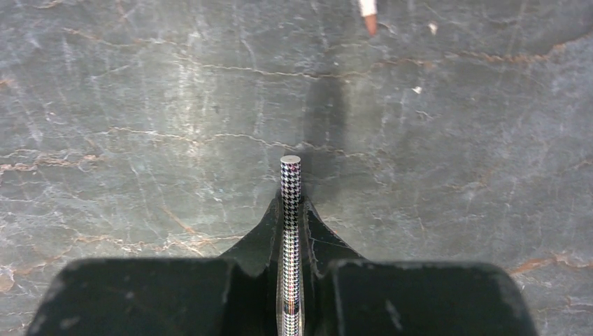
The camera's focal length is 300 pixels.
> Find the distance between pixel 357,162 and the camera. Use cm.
That's 14.2 cm.
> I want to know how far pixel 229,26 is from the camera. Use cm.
Roughly 11.8 cm.
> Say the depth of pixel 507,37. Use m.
Roughly 0.118 m.
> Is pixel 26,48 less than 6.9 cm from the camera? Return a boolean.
false
